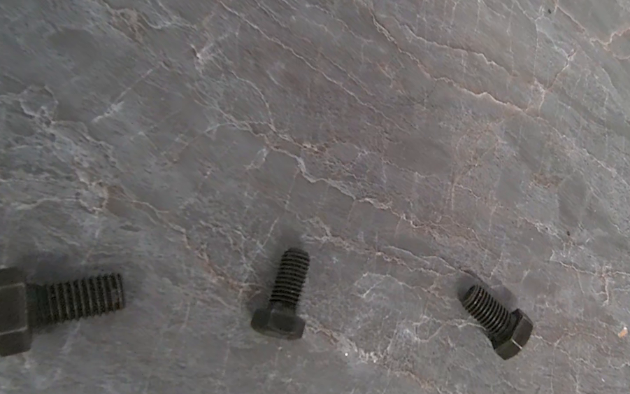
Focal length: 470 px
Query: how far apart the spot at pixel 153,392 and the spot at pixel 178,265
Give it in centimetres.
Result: That's roughly 4cm.
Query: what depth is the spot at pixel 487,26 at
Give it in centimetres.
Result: 26cm.
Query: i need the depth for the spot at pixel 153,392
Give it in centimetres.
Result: Its depth is about 19cm.
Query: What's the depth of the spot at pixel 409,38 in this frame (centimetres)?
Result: I'd estimate 25cm.
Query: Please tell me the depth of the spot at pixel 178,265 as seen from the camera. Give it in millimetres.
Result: The camera is 199mm from the spot at pixel 178,265.
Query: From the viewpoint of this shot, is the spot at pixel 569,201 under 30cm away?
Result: Yes
